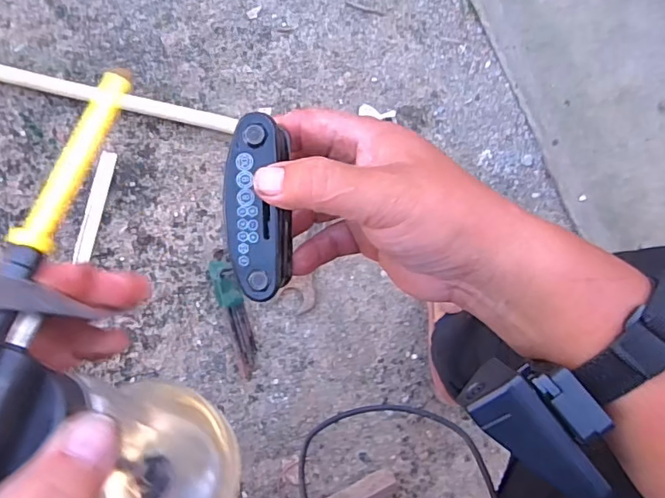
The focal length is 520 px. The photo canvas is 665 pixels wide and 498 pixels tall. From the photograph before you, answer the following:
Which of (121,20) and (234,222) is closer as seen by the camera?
(234,222)

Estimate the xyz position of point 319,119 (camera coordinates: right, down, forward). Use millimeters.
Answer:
(-7, -67, 272)

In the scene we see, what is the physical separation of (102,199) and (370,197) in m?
0.599

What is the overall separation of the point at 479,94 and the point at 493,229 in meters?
0.587

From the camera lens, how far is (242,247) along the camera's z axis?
0.816 ft

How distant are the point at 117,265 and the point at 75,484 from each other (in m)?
0.616

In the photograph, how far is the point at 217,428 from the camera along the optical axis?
0.835 ft

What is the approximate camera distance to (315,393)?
0.742m

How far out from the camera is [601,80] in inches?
30.02

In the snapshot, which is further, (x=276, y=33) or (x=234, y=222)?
(x=276, y=33)

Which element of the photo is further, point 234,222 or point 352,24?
point 352,24

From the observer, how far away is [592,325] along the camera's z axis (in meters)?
0.227

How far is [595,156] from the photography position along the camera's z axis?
30.21 inches

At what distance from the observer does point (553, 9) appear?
748 millimetres

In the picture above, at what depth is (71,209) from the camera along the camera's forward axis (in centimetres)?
71.6

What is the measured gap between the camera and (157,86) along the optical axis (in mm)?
723

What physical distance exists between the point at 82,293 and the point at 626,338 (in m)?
0.220

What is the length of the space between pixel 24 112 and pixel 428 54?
0.563m

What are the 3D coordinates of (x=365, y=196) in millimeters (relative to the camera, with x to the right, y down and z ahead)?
(14, -23, 223)

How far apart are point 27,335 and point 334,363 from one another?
23.59 inches

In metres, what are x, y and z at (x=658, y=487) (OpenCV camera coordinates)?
(0.149, 0.109, 0.240)
